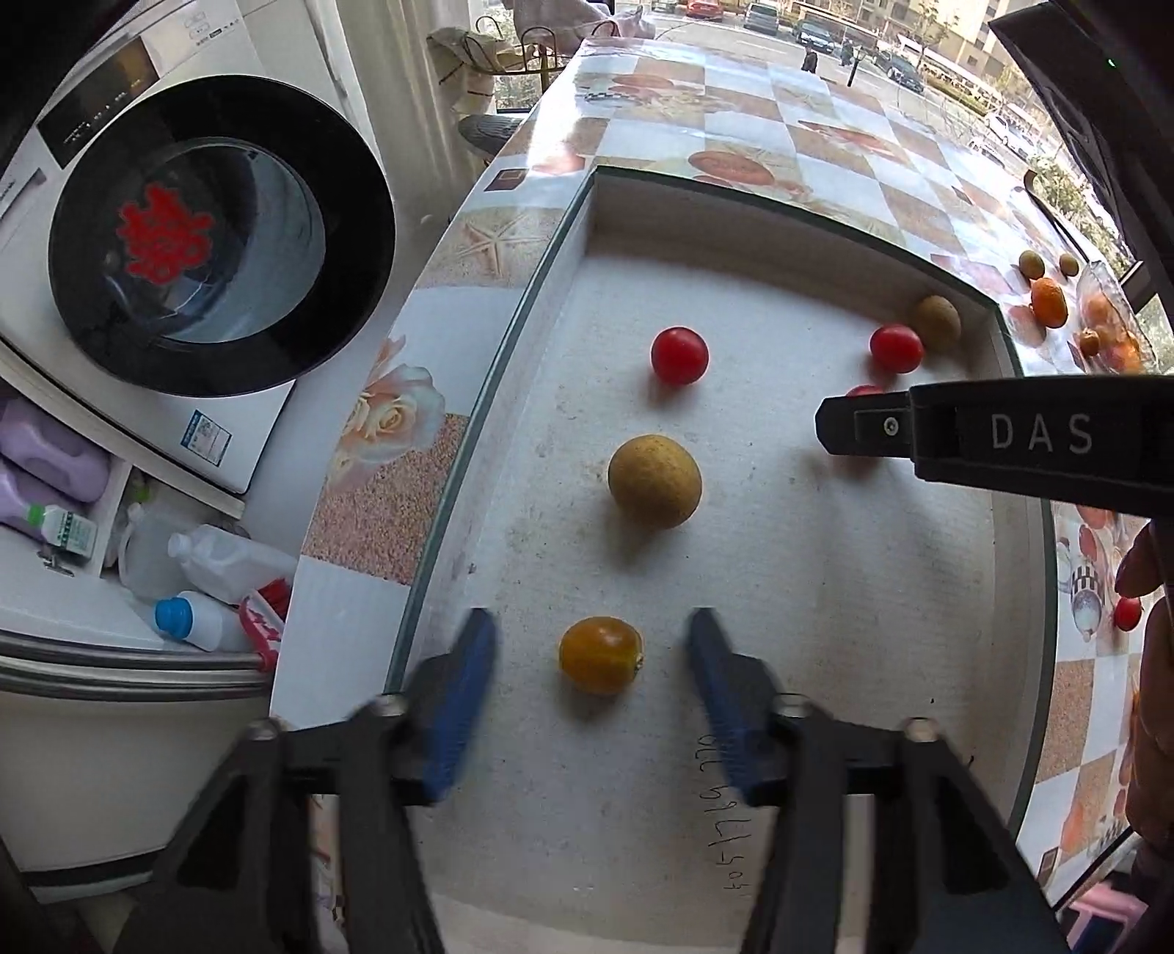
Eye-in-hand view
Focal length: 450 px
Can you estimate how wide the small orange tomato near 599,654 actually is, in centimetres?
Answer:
It's about 2.2cm across.
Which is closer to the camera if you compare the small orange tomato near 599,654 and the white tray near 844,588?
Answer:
I'd say the small orange tomato.
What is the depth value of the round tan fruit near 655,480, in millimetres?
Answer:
About 118mm.
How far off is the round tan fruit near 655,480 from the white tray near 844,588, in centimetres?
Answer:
It comes to 7.6cm.
